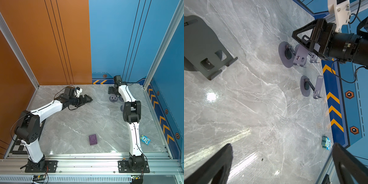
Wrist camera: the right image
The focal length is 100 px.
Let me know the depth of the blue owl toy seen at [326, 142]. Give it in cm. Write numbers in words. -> Forty-eight centimetres.
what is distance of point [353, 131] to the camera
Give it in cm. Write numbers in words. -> Fifty-six centimetres.
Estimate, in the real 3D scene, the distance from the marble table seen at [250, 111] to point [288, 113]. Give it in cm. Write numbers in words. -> Fourteen centimetres.
